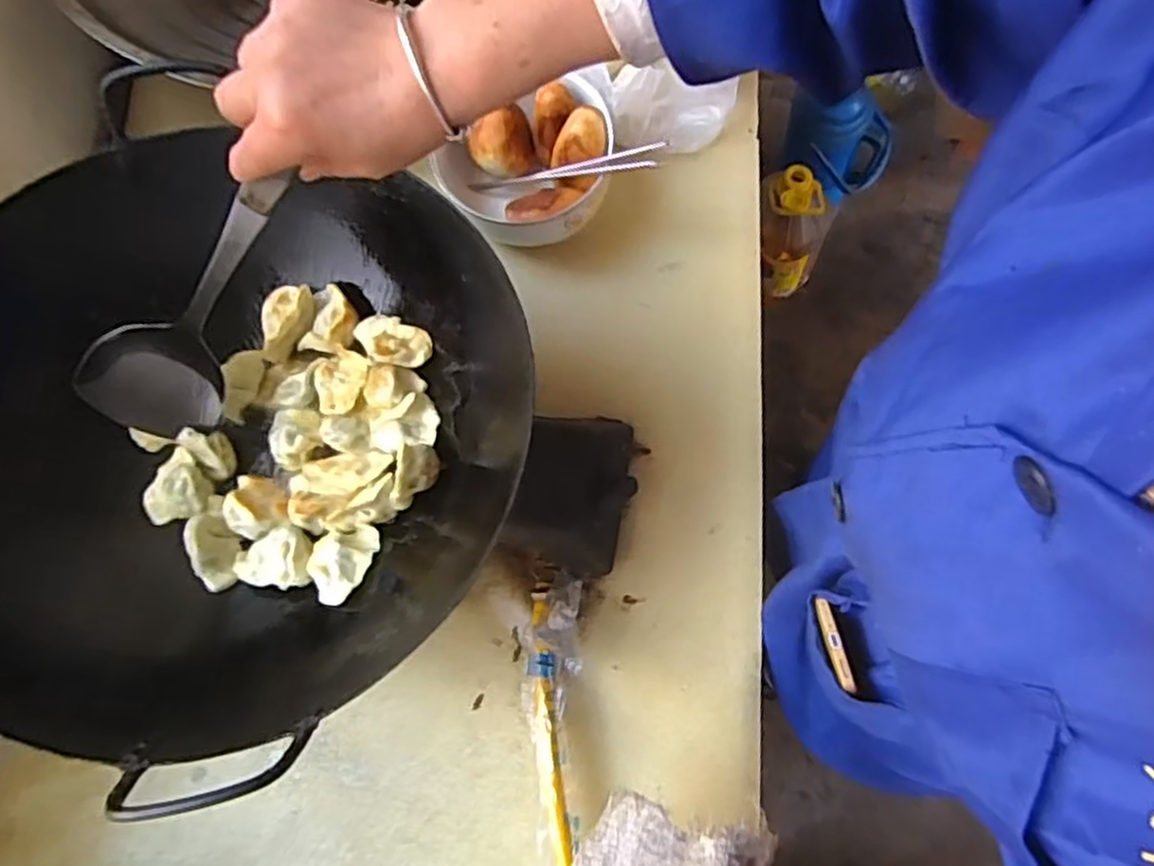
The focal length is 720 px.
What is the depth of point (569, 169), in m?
0.701
